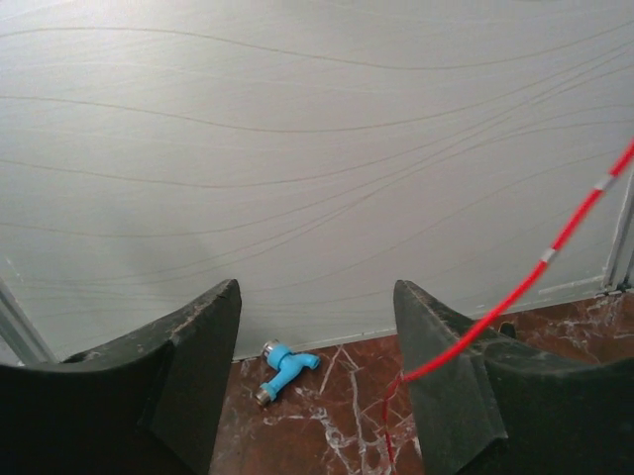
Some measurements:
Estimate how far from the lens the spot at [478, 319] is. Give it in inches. 27.0 inches
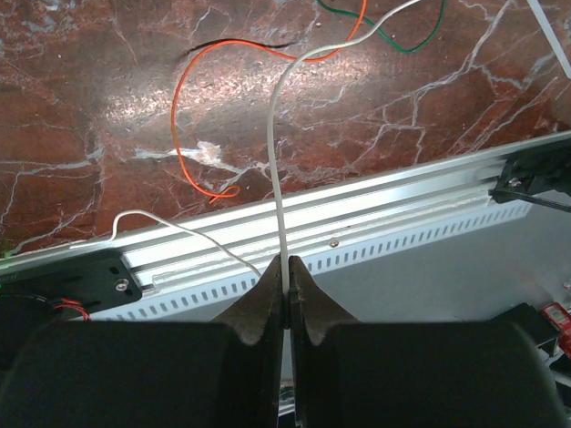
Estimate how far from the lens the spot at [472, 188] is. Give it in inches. 15.7 inches
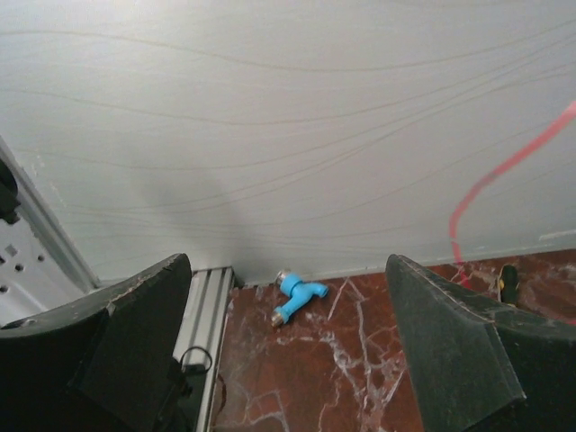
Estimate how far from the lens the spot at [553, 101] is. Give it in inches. 19.9 inches
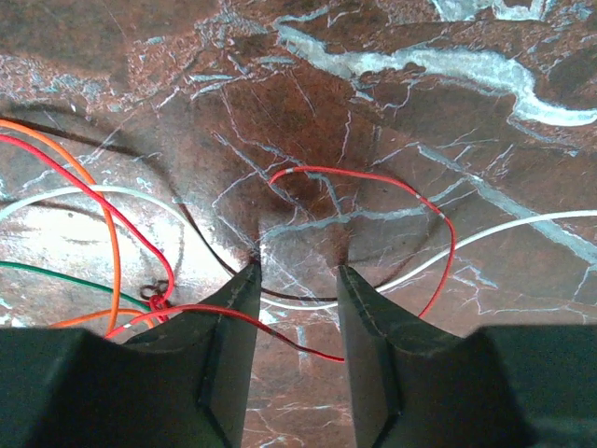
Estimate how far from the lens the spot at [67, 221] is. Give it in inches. 5.2 inches
